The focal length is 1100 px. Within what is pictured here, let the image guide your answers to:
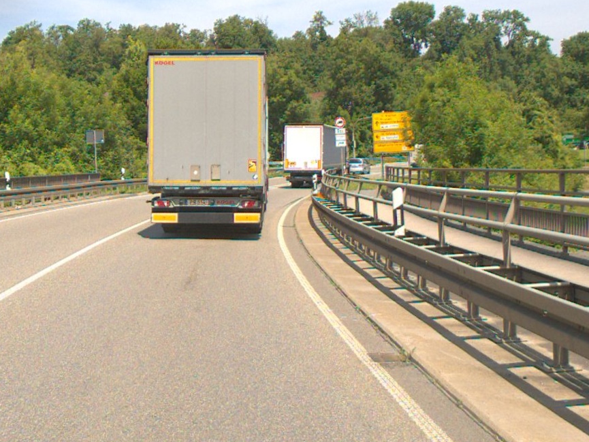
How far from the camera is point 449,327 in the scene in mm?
10569

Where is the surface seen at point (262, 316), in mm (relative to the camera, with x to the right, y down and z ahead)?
(-343, 965, 11759)

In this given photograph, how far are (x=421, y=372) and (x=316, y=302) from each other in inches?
171

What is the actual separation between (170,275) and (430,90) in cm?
4267

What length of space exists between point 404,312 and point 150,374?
13.1ft

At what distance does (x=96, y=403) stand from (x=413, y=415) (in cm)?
205

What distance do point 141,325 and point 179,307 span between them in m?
1.44

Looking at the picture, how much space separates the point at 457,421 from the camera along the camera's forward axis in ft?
23.1

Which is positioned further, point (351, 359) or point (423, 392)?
point (351, 359)

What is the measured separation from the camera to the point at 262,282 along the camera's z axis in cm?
1505

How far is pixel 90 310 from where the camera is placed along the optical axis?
12.0 m

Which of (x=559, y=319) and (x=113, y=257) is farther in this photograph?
(x=113, y=257)

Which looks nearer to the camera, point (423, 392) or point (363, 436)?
point (363, 436)

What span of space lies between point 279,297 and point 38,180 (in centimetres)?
3138

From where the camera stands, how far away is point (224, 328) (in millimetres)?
10685

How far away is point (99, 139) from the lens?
53389mm

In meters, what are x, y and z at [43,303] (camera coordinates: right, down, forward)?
(-2.87, 0.90, 12.41)

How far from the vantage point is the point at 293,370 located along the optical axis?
28.6 ft

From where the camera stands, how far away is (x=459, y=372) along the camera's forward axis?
27.4 ft

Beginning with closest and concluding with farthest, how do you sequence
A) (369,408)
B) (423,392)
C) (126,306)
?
(369,408) < (423,392) < (126,306)

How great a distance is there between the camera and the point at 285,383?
8144 millimetres

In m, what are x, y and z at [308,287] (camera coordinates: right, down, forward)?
(0.17, 0.83, 14.67)

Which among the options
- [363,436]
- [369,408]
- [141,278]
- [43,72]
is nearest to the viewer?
[363,436]
